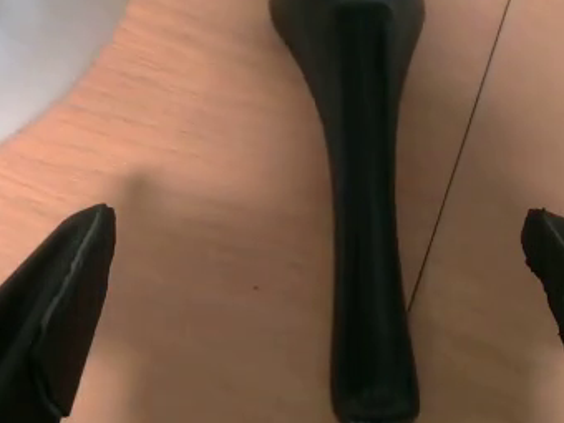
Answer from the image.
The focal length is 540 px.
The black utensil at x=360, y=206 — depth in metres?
Somewhere near 0.133 metres.
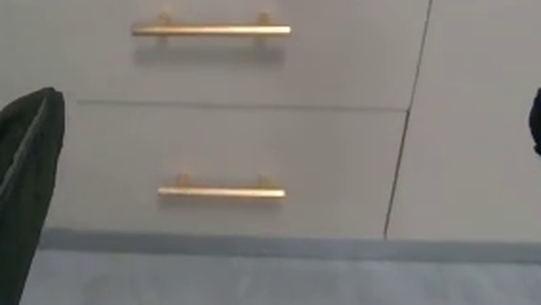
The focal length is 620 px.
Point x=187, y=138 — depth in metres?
Somewhere near 0.658 metres.
